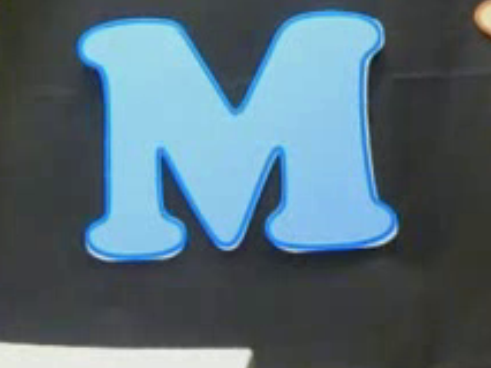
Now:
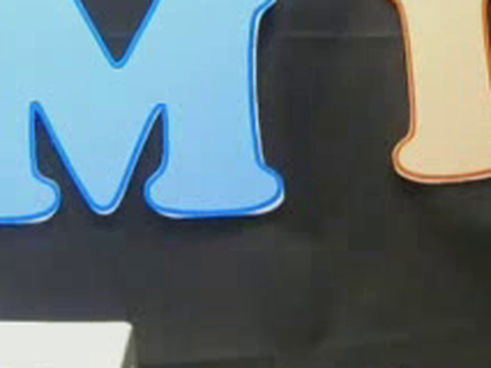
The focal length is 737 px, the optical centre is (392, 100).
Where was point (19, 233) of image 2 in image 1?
[149, 269]
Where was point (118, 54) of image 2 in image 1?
[236, 101]
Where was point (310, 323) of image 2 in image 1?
[424, 347]
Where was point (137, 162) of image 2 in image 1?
[258, 200]
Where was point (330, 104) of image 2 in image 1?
[440, 141]
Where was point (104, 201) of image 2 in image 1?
[228, 238]
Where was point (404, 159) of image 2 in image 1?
out of view
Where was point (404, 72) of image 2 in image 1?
out of view
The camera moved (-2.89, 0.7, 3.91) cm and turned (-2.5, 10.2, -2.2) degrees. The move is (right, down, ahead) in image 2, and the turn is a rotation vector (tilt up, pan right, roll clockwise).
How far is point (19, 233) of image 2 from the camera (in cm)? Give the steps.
Same point in image 1: (149, 269)
Lens distortion: too large to triangulate
Depth ≈ 67.7 cm
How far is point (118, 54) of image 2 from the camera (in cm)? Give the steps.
Same point in image 1: (236, 101)
Lens distortion: too large to triangulate
Depth ≈ 73.3 cm
